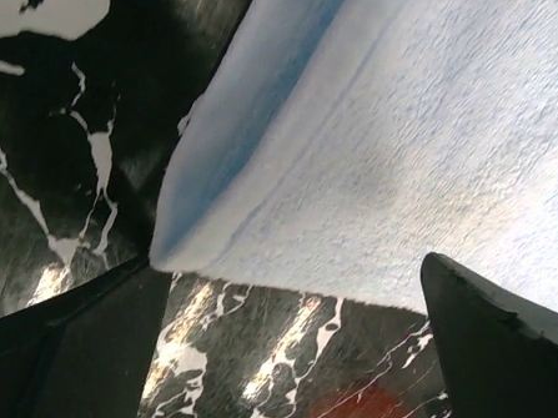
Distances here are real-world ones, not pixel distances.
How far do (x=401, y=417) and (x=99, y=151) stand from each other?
25.6cm

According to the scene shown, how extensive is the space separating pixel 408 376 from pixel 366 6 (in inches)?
8.34

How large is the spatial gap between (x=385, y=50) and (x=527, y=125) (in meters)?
0.069

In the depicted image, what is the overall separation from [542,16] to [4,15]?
14.0 cm

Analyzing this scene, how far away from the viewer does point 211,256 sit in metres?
0.144

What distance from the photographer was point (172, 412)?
0.208 meters

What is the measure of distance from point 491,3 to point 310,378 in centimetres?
17.5

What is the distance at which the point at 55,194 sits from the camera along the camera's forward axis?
5.02 inches

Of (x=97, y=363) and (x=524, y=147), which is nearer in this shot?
(x=97, y=363)

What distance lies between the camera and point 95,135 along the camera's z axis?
12.2cm

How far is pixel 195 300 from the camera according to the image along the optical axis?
171mm

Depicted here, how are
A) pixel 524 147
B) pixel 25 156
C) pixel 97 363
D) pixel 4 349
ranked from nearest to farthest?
pixel 4 349
pixel 97 363
pixel 25 156
pixel 524 147

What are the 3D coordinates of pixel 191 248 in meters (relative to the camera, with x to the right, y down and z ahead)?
(-0.024, 0.011, 0.138)

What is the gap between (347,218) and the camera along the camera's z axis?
0.159 meters

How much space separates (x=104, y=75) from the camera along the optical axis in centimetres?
11.4

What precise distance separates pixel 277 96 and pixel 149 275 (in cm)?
5.8

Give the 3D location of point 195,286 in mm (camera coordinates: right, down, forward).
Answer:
(-28, 26, 166)

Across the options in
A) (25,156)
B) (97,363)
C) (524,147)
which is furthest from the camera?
(524,147)

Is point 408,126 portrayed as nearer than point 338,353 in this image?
Yes

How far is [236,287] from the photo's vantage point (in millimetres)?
174

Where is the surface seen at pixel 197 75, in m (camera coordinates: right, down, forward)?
(-0.020, -0.033, 0.121)

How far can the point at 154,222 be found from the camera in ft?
0.473

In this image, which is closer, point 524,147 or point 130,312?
point 130,312
